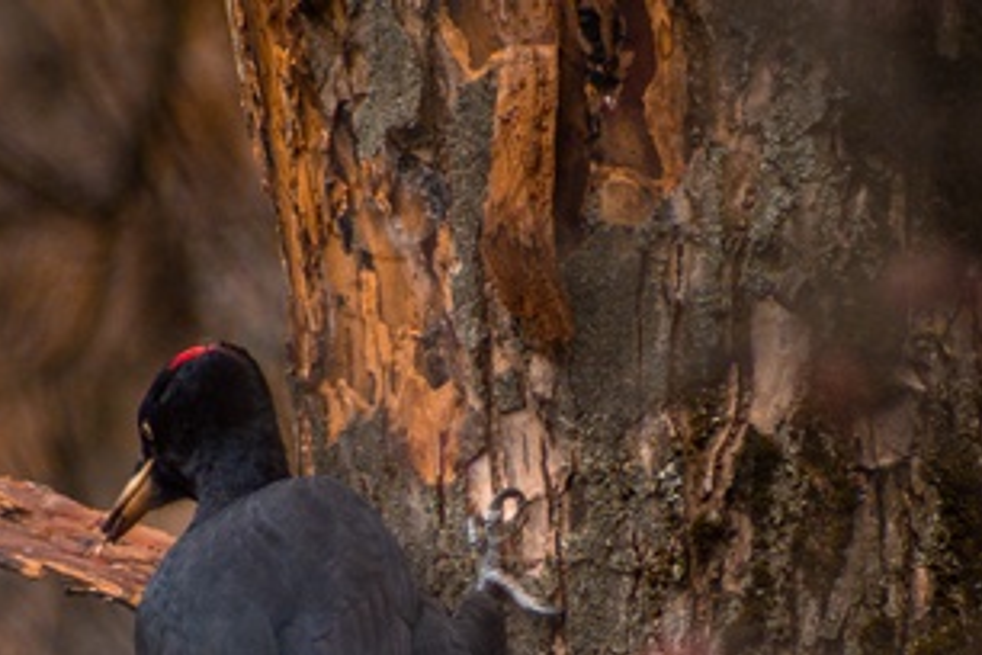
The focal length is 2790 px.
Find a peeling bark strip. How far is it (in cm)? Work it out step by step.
Location: (524, 197)
Edge pixels: (524, 46), (537, 345)
Apparent span = √((537 − 524)² + (345 − 46)²) = 299 px
True span ≈ 13.6 cm
Distance from the camera = focal length × true span / apparent span = 2790 × 13.6 / 299 = 126.9 cm
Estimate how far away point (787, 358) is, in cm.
124.2
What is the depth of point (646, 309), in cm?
127.9
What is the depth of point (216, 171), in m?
1.982
